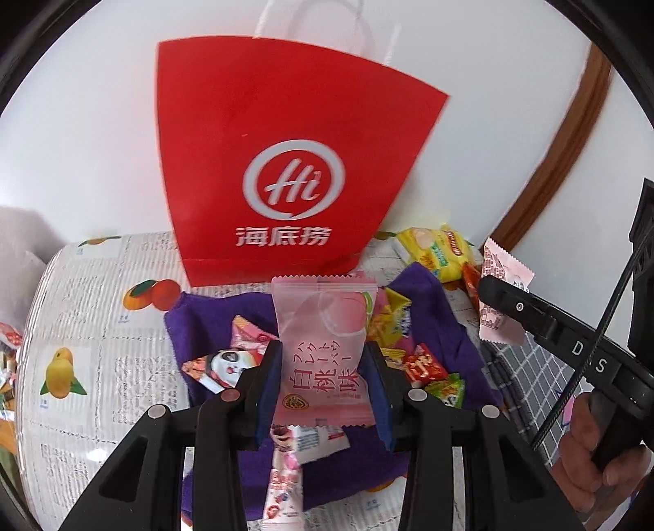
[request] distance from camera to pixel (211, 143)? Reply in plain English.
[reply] 5.8 in or so.
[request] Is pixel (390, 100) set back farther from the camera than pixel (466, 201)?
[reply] No.
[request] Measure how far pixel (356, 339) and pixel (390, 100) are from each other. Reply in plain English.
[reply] It's about 6.8 in.
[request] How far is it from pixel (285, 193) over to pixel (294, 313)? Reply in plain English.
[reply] ~5.3 in
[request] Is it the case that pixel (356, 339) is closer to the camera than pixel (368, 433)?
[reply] Yes.
